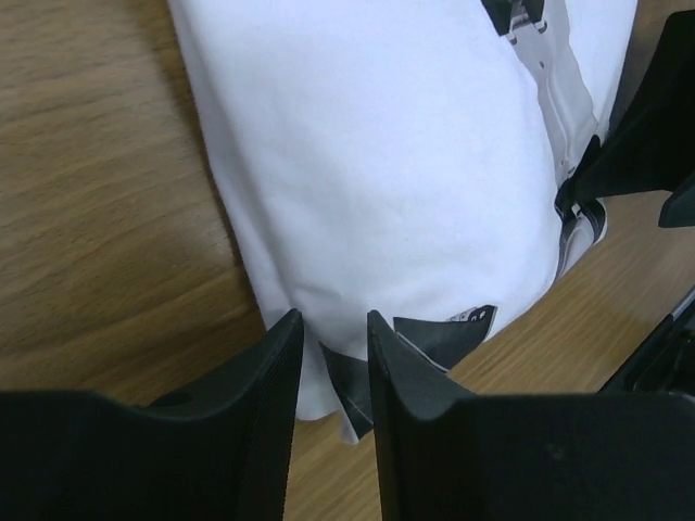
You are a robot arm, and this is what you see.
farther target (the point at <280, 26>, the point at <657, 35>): point at <657, 35>
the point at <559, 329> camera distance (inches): 11.6
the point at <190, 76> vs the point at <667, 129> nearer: point at <190, 76>
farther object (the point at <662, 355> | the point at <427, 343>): point at <662, 355>
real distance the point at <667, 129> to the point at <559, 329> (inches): 5.5
